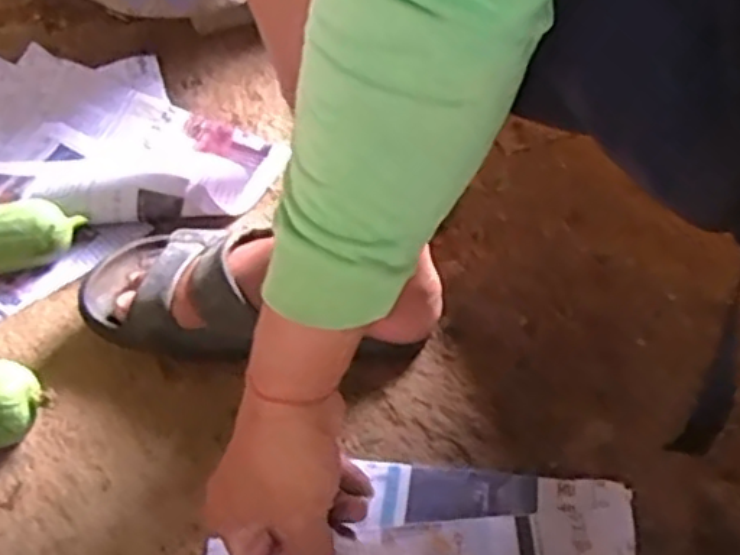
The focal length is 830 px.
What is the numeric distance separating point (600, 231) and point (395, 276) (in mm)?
403

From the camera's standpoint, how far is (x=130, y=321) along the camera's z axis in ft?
2.109

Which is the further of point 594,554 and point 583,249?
point 583,249

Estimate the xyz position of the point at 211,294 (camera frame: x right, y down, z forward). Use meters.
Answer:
(-0.114, 0.013, 0.627)

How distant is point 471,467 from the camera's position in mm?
589

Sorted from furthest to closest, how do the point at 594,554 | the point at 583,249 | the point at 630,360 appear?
1. the point at 583,249
2. the point at 630,360
3. the point at 594,554

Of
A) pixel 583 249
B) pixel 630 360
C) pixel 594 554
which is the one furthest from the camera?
pixel 583 249

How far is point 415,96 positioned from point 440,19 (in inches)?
1.41

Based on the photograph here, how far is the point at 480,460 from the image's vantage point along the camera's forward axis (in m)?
0.593

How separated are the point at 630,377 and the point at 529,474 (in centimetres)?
12.8

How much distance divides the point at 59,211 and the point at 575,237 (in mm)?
458

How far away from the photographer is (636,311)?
0.696 meters

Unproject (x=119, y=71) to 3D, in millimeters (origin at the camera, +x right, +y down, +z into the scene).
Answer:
(-250, -209, 880)

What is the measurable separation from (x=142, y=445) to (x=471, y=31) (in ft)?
1.362

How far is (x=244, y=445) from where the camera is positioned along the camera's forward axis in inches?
17.97

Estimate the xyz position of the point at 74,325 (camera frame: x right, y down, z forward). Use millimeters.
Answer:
(-240, 41, 710)

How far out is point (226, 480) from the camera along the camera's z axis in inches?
18.29

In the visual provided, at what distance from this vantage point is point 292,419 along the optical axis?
17.55 inches

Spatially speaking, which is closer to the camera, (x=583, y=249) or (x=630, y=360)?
(x=630, y=360)

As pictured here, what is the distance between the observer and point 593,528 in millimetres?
543

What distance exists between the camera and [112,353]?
69.0 centimetres

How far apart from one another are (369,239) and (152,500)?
0.301m
